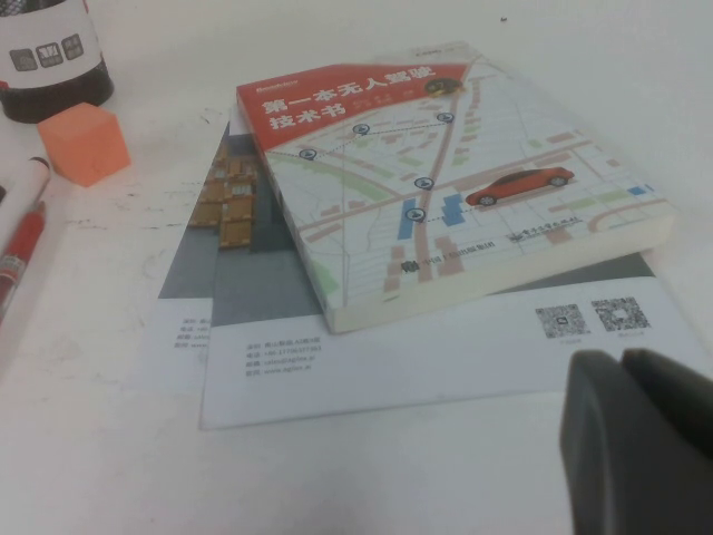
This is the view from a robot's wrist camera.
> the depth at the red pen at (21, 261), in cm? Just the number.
36.5
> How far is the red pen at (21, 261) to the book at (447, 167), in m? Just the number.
0.242
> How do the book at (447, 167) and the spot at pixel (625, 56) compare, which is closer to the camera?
book at (447, 167)
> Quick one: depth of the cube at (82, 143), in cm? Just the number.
41.7
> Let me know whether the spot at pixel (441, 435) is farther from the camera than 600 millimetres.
Nope.
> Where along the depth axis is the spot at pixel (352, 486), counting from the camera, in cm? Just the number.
25.3
